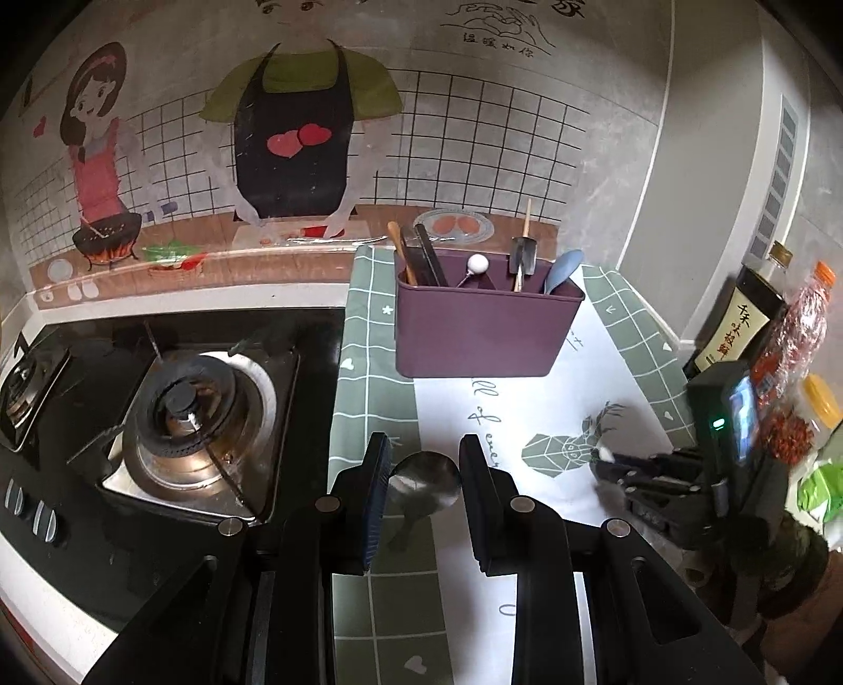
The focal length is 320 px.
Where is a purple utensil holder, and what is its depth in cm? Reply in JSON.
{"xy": [481, 329], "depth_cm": 30.2}
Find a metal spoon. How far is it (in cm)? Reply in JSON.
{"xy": [425, 483], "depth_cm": 11.7}
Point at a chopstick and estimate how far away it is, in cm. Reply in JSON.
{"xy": [393, 229], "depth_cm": 29.8}
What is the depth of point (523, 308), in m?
0.290
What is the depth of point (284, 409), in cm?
27.7
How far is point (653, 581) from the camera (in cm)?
4.5
